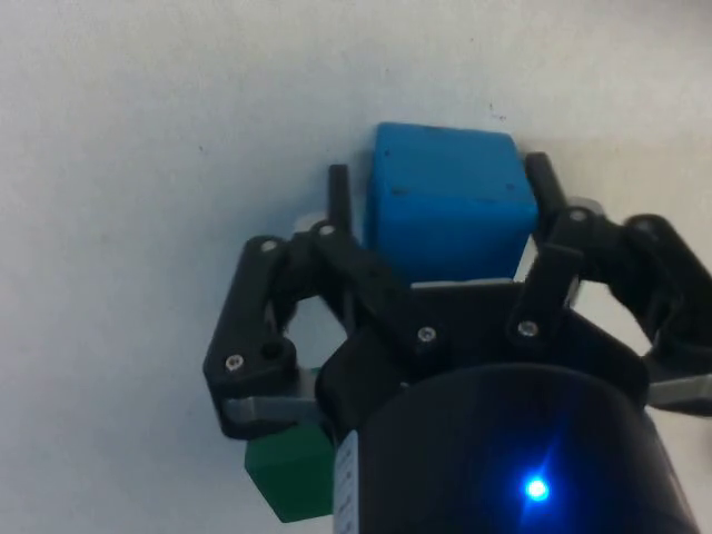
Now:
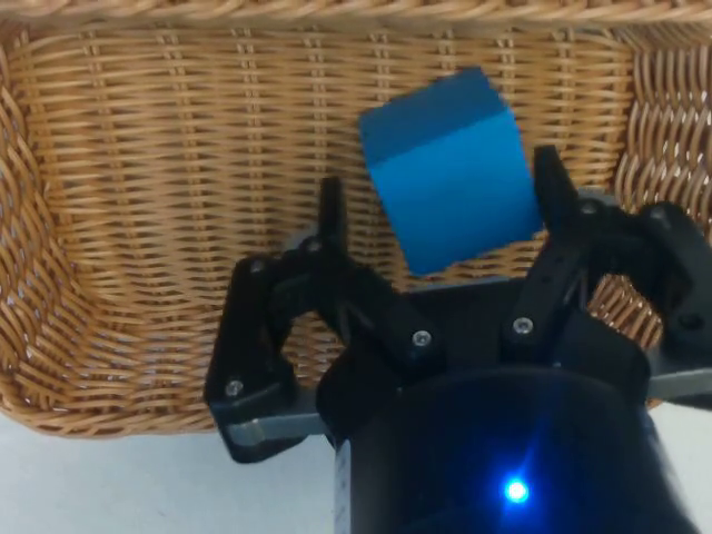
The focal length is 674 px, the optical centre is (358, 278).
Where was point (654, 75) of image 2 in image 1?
out of view
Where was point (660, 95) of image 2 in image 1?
out of view
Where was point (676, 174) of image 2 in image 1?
out of view
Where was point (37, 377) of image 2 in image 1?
out of view
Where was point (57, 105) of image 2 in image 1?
out of view
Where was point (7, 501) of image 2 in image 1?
[132, 114]
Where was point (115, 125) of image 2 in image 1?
out of view
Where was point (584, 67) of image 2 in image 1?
out of view
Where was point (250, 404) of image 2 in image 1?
moved
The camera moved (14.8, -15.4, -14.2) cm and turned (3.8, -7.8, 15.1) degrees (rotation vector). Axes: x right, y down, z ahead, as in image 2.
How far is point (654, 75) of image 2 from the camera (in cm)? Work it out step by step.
Match in image 1: out of view, so can't triangulate
Estimated depth ≈ 26.3 cm
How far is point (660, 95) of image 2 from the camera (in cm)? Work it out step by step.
Match in image 1: out of view, so can't triangulate
Estimated depth ≈ 26.3 cm
